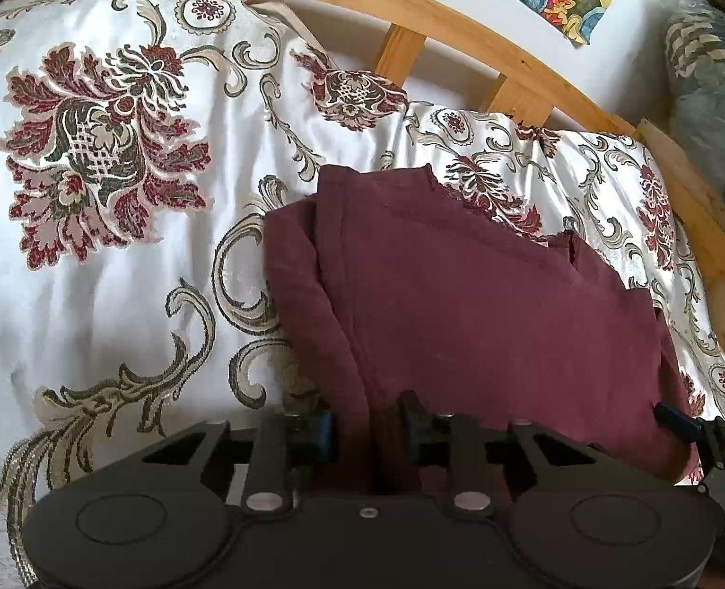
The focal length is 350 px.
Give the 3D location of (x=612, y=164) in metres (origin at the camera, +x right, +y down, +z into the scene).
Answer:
(0.391, -0.212, 0.431)

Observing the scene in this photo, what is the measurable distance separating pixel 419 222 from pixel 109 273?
191mm

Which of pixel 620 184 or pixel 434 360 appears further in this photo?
pixel 620 184

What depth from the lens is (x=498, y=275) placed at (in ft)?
0.792

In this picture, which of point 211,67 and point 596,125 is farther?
point 596,125

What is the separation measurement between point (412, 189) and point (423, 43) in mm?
295

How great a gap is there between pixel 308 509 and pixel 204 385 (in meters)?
0.114

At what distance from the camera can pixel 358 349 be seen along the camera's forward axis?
0.169m

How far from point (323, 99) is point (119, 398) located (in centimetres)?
34.1

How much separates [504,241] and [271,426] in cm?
23.6

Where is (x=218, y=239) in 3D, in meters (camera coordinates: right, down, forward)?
(-0.085, -0.033, 0.196)

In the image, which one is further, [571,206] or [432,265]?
[571,206]

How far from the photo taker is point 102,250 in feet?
0.474

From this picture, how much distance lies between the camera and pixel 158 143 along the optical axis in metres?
0.191

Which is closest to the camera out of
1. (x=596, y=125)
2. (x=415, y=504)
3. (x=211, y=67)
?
(x=415, y=504)

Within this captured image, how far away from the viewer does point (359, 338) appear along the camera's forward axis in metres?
0.172

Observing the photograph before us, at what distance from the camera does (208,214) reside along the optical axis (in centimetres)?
20.0

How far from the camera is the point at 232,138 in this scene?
23.6cm

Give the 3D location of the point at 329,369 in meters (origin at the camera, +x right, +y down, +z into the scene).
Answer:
(-0.015, 0.034, 0.157)

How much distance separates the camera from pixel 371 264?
198 mm

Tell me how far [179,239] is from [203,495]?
160 mm

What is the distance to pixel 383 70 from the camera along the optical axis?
40.7 centimetres

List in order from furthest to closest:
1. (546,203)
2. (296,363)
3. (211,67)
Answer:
(546,203) → (211,67) → (296,363)
